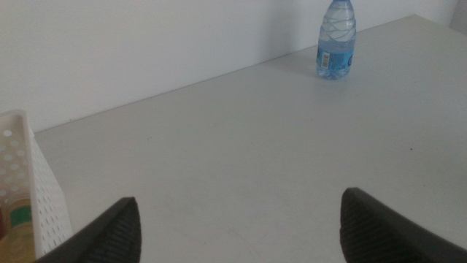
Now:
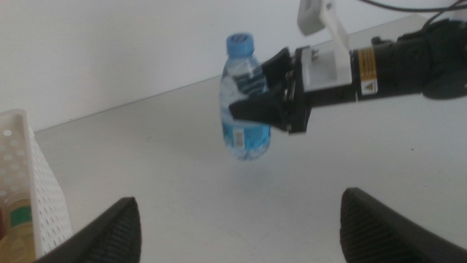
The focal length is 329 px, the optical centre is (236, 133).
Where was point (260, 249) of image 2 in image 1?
[260, 249]
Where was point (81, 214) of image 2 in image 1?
[81, 214]
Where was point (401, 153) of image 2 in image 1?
[401, 153]
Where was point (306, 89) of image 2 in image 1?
moved
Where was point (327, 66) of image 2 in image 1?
moved
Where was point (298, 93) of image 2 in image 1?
moved
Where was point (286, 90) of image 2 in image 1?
moved
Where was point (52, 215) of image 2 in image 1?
[52, 215]
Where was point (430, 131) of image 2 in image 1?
[429, 131]
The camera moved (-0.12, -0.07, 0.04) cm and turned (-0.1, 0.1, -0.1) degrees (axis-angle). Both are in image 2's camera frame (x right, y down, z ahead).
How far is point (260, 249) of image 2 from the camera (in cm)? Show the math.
Same point in image 1: (260, 249)
Lens distortion: small
Without the rotation = (260, 249) rotated by (0.1, -0.1, 0.1) degrees = (259, 248)
Disparity in x = 259 - 260 = -1 px, too small to triangulate
Depth by eye ≈ 38.1 cm
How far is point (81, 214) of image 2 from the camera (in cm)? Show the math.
Same point in image 1: (81, 214)
Lens distortion: small
Without the rotation = (81, 214) rotated by (0.1, -0.1, 0.1) degrees = (80, 213)
Disparity in x = 80 - 81 = -1 px, too small to triangulate
Depth by eye ≈ 44.6 cm
